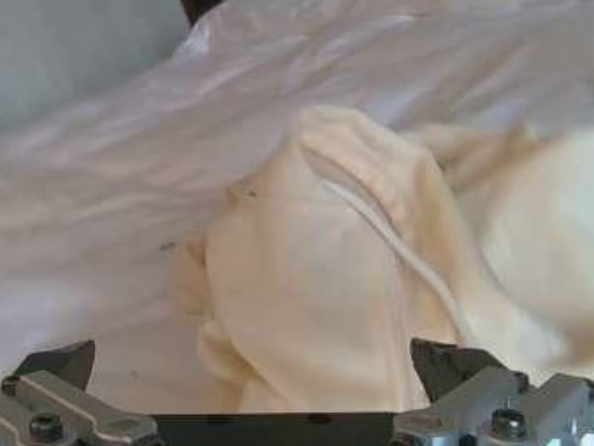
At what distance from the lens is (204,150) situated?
841 mm

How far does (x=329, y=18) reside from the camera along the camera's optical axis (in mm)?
1292

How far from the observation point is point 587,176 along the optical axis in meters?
0.33

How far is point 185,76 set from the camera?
1.42 m

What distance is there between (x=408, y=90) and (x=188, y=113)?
0.42 metres

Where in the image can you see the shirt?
[355,257]

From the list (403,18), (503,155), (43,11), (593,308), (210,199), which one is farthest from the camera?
(43,11)

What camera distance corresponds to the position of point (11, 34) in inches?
131.34

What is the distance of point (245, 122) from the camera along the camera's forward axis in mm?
880

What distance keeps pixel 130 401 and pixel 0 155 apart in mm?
1092

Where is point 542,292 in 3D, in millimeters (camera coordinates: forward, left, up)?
(318, -106, -30)

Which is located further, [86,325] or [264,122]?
[264,122]

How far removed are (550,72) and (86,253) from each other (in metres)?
0.48

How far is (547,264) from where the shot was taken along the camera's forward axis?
0.32 meters

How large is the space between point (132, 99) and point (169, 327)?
3.341 feet

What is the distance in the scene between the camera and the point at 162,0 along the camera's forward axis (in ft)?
12.44

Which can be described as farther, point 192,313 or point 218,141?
point 218,141

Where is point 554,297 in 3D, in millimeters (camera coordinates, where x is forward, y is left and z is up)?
(316, -111, -32)
